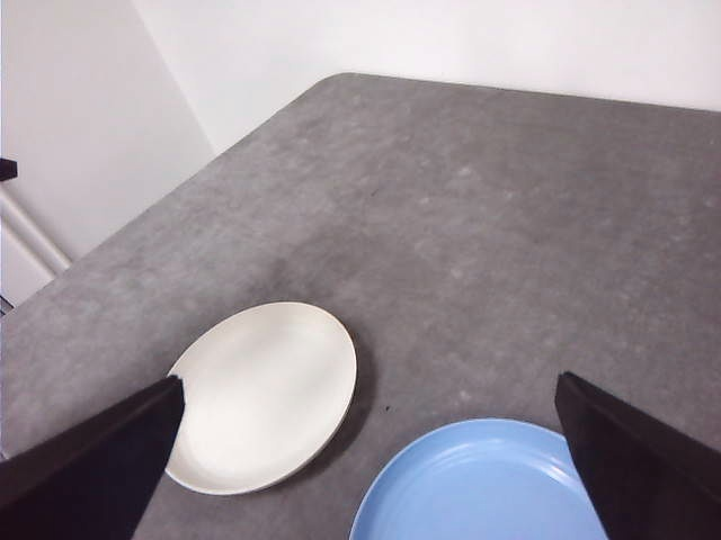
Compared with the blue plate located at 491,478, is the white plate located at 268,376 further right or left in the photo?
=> left
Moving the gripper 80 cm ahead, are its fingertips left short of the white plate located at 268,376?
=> no
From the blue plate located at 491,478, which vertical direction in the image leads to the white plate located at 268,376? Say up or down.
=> up
